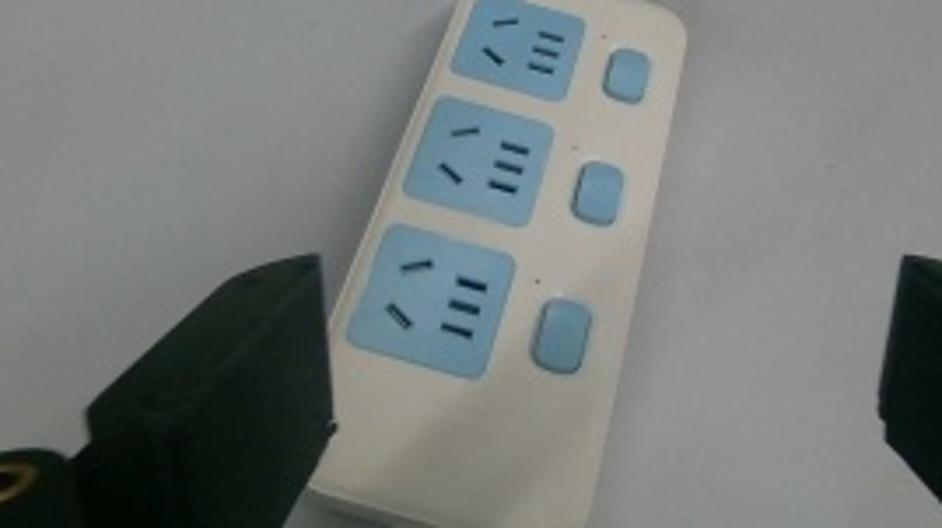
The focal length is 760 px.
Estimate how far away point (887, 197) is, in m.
0.26
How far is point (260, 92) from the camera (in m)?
0.24
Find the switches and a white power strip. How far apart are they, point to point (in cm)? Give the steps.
Switches: pixel (597, 194), depth ≈ 20.4 cm
White power strip: pixel (506, 264), depth ≈ 19.3 cm
Gap in the image plane ≈ 3.0 cm
Depth gap = 20.4 − 19.3 = 1.1 cm
Straight-line distance = √(gap in the image plane² + depth gap²) = √(3.0² + 1.1²) = 3.2 cm
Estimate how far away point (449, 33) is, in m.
0.22
